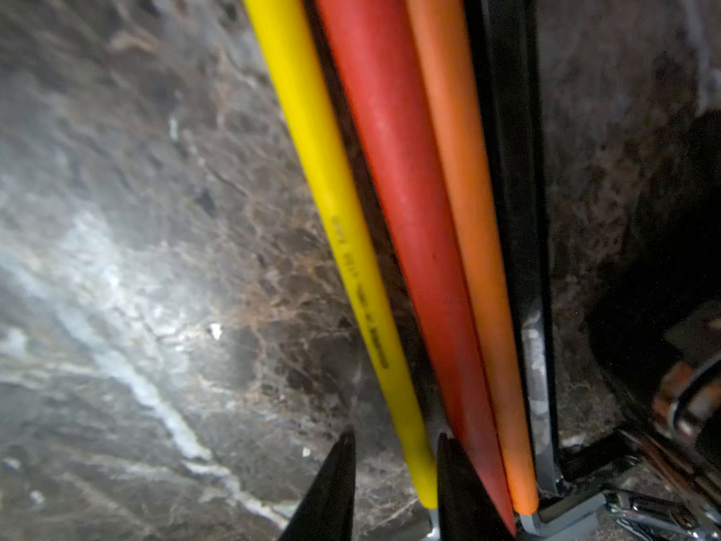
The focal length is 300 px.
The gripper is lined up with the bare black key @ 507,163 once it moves 2.3 centimeters right and 7.9 centimeters up.
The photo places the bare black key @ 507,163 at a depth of 6.3 centimeters.
